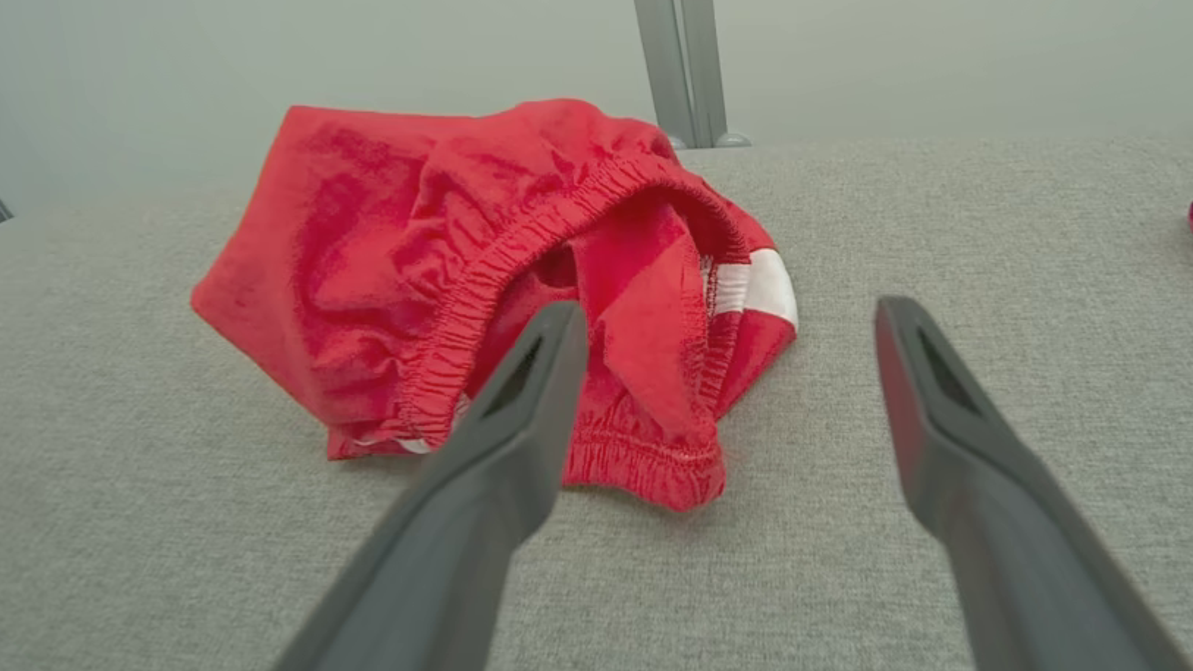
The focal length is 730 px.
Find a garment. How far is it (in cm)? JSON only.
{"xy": [432, 223], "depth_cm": 24.8}
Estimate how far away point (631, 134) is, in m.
0.277
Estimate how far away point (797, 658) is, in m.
0.195
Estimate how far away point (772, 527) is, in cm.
22.5
